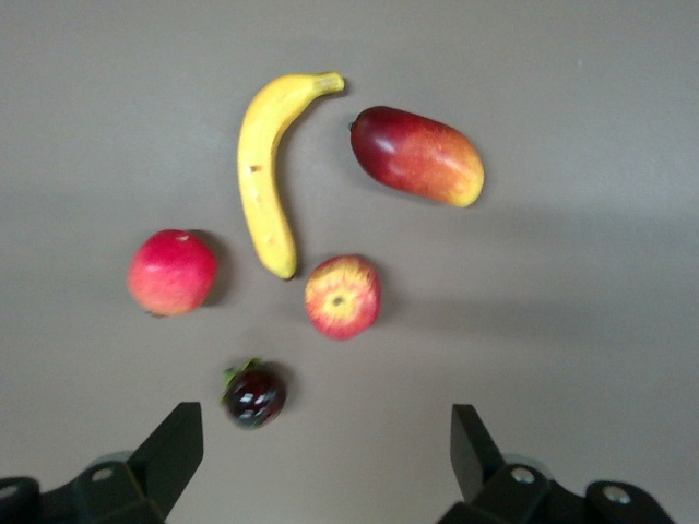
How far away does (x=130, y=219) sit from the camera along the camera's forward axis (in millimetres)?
430

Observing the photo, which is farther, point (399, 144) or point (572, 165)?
point (572, 165)

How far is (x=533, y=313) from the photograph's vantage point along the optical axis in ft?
1.338

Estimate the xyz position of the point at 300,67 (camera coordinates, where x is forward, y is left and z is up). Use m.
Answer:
(0.388, 0.048, 0.184)

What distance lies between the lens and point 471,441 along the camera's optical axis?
0.124m

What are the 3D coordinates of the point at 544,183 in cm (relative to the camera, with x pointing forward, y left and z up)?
(38.5, -17.5, 7.6)

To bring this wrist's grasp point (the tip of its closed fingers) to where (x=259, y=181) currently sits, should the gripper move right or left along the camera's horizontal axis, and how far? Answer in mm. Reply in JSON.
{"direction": "left", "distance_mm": 72}

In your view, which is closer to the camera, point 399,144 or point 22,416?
point 399,144

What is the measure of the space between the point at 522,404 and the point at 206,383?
0.331 meters

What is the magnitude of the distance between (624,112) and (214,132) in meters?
0.373

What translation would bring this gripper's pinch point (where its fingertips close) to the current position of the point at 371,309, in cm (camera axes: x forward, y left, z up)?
(19.8, -2.6, 2.6)

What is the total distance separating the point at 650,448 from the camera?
0.420 m

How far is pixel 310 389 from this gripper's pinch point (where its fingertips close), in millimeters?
291

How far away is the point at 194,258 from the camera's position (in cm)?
38.2

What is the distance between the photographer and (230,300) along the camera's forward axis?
1.433 feet

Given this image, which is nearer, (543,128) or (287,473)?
(543,128)

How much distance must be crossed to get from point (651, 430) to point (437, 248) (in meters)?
0.281

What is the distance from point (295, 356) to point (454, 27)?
13.61 inches

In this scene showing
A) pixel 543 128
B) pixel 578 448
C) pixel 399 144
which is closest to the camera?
pixel 399 144

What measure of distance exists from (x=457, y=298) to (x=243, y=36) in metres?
0.318

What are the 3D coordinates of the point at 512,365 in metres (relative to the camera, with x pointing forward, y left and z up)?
(0.419, -0.159, -0.098)

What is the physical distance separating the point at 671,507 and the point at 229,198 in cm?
54.3

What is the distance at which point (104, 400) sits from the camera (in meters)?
0.472

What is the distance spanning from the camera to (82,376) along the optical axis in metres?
0.469

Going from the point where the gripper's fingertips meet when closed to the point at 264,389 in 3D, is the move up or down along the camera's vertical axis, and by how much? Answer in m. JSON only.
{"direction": "down", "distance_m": 0.056}

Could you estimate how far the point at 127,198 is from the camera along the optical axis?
426mm

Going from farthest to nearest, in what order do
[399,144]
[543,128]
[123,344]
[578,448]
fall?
1. [123,344]
2. [578,448]
3. [543,128]
4. [399,144]
